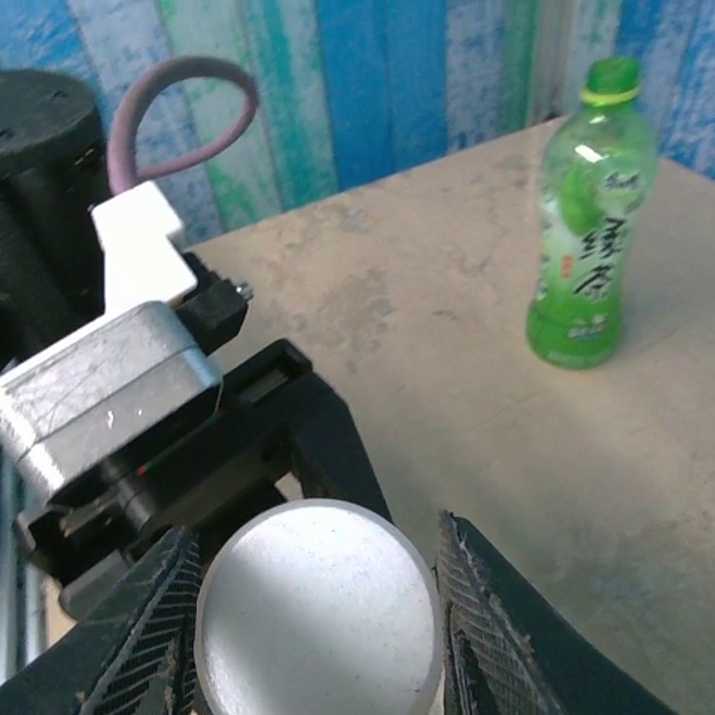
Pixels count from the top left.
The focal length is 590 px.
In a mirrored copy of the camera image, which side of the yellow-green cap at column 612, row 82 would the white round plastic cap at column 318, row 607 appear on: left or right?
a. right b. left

a

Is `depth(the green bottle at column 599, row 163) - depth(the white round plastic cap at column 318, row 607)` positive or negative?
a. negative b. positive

b

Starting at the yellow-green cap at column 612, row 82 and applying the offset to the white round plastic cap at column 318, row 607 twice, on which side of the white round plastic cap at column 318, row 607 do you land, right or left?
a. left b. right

a

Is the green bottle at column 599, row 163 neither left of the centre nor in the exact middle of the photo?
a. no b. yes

b

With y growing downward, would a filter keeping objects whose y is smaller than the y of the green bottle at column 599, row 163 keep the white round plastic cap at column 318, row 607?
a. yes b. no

b

